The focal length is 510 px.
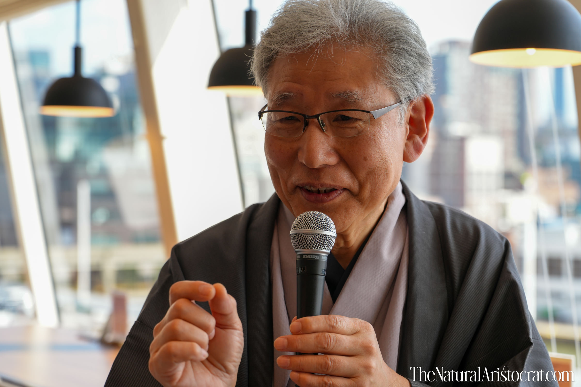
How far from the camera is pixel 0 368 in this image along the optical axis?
3541 millimetres

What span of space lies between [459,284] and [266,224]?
542 mm

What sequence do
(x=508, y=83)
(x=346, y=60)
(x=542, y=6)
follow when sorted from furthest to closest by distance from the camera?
(x=508, y=83)
(x=542, y=6)
(x=346, y=60)

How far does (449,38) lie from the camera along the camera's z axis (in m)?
3.00

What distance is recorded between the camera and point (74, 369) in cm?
343

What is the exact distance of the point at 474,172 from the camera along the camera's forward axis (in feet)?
10.5

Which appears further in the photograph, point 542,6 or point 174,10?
point 174,10

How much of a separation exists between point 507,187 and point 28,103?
5346 millimetres

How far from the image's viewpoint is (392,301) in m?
1.33

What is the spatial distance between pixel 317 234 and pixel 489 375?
1.97 feet

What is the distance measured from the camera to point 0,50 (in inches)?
232

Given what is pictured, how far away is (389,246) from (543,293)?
2.08 metres

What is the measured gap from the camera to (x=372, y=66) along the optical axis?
119 cm

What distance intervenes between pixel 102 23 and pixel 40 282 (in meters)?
3.12

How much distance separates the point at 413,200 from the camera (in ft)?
4.88

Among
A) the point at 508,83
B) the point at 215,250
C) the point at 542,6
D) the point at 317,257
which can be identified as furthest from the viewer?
the point at 508,83

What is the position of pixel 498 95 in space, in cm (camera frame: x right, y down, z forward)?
(123, -58, 303)

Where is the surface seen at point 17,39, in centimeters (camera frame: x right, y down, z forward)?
(-312, -176, 584)

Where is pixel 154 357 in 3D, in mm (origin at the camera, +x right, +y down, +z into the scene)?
(-253, 305, 953)

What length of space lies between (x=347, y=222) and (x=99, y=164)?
4.51 metres

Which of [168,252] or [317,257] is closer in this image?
[317,257]

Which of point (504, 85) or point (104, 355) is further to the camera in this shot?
point (104, 355)

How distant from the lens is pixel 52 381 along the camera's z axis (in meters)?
3.19
